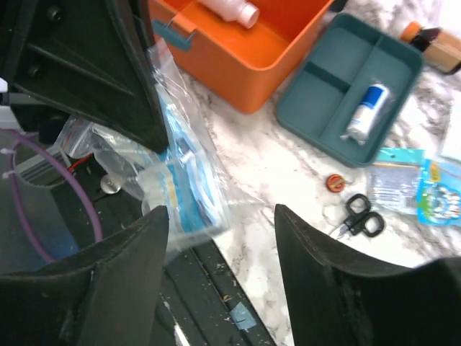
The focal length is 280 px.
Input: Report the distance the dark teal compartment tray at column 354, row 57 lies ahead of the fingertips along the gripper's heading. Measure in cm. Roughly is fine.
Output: 35 cm
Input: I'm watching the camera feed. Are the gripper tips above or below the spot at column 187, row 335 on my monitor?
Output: Above
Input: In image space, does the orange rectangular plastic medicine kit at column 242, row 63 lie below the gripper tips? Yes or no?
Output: No
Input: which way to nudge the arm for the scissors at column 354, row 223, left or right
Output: Right
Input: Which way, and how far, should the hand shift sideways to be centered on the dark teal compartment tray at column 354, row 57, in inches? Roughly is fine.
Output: Right 8 in
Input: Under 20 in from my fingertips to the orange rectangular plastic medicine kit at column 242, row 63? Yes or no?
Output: Yes
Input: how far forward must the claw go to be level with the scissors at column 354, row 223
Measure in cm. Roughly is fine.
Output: 11 cm
